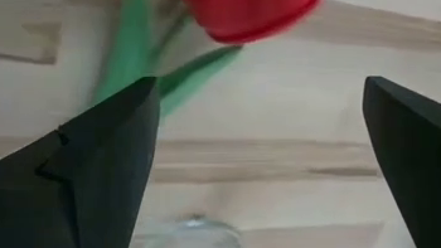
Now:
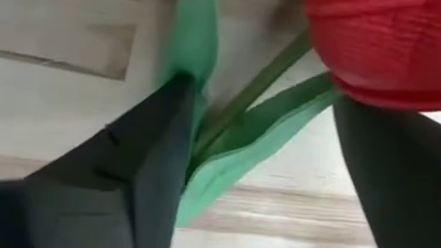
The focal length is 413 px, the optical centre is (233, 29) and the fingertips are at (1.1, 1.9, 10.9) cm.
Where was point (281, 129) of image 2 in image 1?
[186, 86]
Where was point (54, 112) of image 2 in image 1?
[6, 95]
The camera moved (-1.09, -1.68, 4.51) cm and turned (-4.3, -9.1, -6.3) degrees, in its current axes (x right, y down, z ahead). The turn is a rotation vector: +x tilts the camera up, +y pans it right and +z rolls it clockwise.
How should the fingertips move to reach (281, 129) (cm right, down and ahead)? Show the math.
Same point in image 1: (186, 86)
Lens distortion: small
Corrected for the turn = (186, 86) rotated by (4.3, 9.1, 6.3) degrees = (248, 53)
Disparity in y = 53 − 129 = -76 px
Pixels from centre = 53 − 29 = 24 px
Depth = (focal length × move down − pixels from centre × move ahead) ÷ disparity = (413 × (-1.68) − 24 × 4.51) ÷ (-76) = (-693.84 − 108.24) ÷ (-76) = -802.08 ÷ (-76) = 10.6 cm
Right of the camera = (x − centre x) × depth ÷ focal length = (281 − 233) × 10.6 ÷ 413 = 1.2 cm
Down from the camera = (y − centre y) × depth ÷ focal length = (129 − 29) × 10.6 ÷ 413 = 2.6 cm
Offset = (right, down, depth) − fingertips = (1.2, 2.6, 10.6) − (1.1, 1.9, 10.9) = (0.1, 0.7, -0.3) cm
Between the fingers? yes
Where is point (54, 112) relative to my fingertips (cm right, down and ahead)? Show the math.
Same point in image 1: (6, 95)
Lens distortion: small
Corrected for the turn = (6, 95) rotated by (4.3, 9.1, 6.3) degrees = (83, 40)
Disparity in y = 40 − 112 = -72 px
Pixels from centre = 40 − 29 = 11 px
Depth = (focal length × move down − pixels from centre × move ahead) ÷ disparity = (413 × (-1.68) − 11 × 4.51) ÷ (-72) = (-693.84 − 49.61) ÷ (-72) = -743.45 ÷ (-72) = 10.3 cm
Right of the camera = (x − centre x) × depth ÷ focal length = (54 − 233) × 10.3 ÷ 413 = -4.5 cm
Down from the camera = (y − centre y) × depth ÷ focal length = (112 − 29) × 10.3 ÷ 413 = 2.1 cm
Offset = (right, down, depth) − fingertips = (-4.5, 2.1, 10.3) − (1.1, 1.9, 10.9) = (-5.6, 0.2, -0.6) cm
Between the fingers? no
